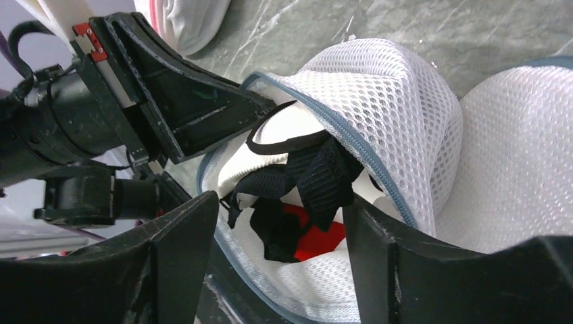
In this image, the depth of the spot at (504, 106) is roughly 18.4 cm.
In this image, the depth of the spot at (212, 15) is roughly 38.6 cm.
In this image, the depth of the spot at (240, 307) is roughly 32.9 cm.
In this image, the depth of the spot at (455, 224) is roughly 19.8 cm.
In this image, the depth of the spot at (46, 206) is roughly 34.8 cm.
In this image, the depth of the spot at (211, 36) is roughly 40.6 cm.
From the lens, the spot at (53, 306) is about 5.1 cm away.
The direct distance between the spot at (53, 306) and the spot at (455, 224) works out to 21.3 cm.
